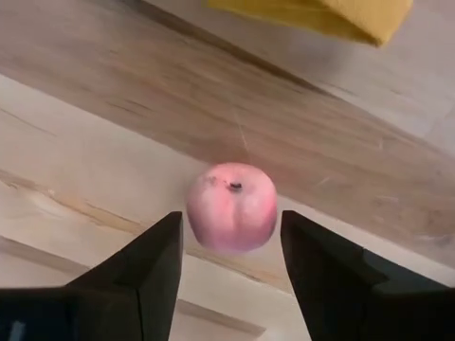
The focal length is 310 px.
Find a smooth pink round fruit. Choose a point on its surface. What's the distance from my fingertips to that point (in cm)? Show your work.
Where the fingertips would meet: at (236, 224), depth ≈ 10.9 cm
Smooth pink round fruit: at (231, 205), depth ≈ 9.4 cm
Forward = object depth − fingertip depth = 9.4 − 10.9 = -1.5 cm
Right of the fingertips ≈ -0.3 cm
Down from the fingertips ≈ -0.8 cm
Total distance = √(forward² + right² + down²) = √((-1.5)² + (-0.3)² + (-0.8)²) = 1.7 cm
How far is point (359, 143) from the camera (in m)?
0.106
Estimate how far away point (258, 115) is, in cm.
10.4
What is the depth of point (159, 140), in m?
0.113
